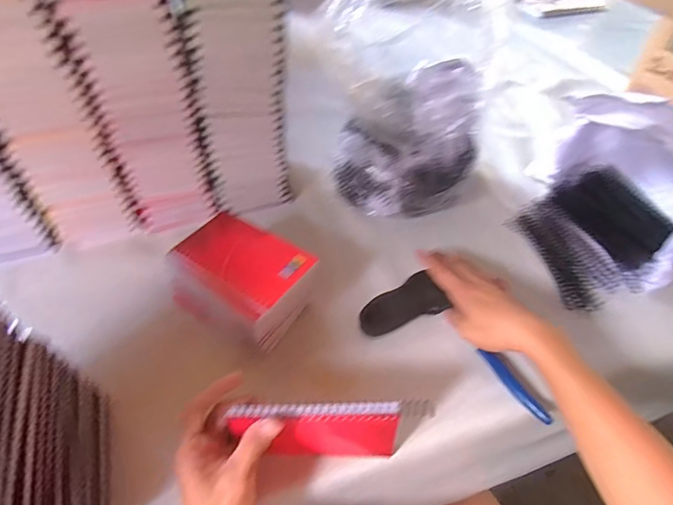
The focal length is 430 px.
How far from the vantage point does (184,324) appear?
48.9 centimetres

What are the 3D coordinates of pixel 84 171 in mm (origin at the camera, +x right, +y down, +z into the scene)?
(-275, -88, 482)

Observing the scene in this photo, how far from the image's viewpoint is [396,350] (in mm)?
443

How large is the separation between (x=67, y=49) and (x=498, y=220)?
50.4 centimetres

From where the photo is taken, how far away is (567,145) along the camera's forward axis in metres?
0.566

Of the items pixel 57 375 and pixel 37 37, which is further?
pixel 37 37

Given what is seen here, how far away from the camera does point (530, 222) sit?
0.557 meters

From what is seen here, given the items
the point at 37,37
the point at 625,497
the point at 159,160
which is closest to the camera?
the point at 625,497

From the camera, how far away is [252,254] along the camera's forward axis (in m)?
0.433

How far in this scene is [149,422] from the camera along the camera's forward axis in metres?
0.400

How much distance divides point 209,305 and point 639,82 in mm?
585

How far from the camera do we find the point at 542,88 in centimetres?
83.5

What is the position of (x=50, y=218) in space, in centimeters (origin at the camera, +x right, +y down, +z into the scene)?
(-32.6, -3.9, 50.4)

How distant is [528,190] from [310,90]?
1.298ft

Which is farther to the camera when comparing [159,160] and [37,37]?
[159,160]

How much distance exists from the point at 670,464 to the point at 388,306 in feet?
0.874

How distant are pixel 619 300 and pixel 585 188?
0.565ft

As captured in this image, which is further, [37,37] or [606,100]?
[606,100]

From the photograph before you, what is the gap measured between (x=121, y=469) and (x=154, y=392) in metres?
0.073

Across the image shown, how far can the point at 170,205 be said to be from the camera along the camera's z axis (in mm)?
548

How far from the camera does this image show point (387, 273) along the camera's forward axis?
508 mm

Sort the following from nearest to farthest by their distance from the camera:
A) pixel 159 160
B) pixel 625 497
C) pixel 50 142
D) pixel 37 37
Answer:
1. pixel 625 497
2. pixel 37 37
3. pixel 50 142
4. pixel 159 160

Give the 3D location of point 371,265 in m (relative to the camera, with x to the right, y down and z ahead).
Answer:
(0.043, 0.016, 0.520)
